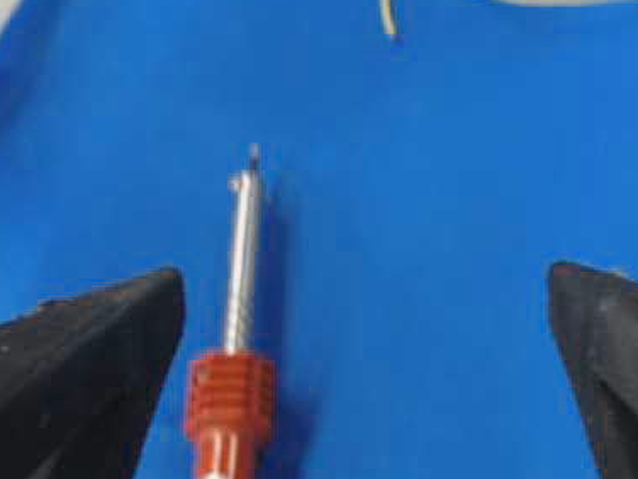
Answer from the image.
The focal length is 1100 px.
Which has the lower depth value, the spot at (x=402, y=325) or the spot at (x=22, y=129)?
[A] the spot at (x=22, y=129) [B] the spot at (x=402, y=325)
[B]

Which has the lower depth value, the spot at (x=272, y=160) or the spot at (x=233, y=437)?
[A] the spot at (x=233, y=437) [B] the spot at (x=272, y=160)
[A]

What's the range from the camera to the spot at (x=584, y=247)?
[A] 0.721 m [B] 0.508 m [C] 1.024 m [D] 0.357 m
[D]

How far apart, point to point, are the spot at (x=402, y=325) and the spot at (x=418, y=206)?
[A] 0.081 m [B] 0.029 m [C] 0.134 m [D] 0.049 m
[D]

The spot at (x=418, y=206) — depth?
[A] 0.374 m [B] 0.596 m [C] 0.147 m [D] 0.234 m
[A]

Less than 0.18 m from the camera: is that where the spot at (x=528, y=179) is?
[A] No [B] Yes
[A]

